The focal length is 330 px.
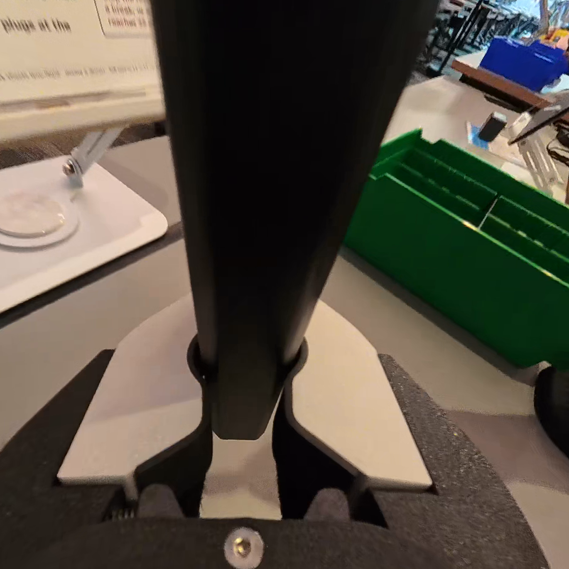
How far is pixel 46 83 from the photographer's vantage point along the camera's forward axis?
183mm

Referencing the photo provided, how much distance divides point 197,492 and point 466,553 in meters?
0.192

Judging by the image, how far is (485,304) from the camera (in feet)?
1.239

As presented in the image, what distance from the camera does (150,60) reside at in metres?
0.234

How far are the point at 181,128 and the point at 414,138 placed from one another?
0.552 metres

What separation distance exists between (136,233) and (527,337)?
41.4 cm

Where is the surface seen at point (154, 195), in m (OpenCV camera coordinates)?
(-0.157, -0.104, 0.391)

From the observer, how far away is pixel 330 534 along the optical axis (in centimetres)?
4.9

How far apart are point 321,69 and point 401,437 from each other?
67 mm

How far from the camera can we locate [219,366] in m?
0.081

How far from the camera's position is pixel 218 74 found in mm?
36

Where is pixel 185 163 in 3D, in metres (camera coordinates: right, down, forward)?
(-0.013, -0.016, 0.044)

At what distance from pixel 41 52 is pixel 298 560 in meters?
0.252

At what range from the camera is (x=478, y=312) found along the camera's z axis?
0.387 m

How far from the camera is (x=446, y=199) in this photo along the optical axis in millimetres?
538

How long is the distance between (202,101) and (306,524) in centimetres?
6.0

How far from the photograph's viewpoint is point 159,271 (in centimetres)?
31.4

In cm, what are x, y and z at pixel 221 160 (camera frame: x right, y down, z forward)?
(-0.8, -1.5, 4.3)
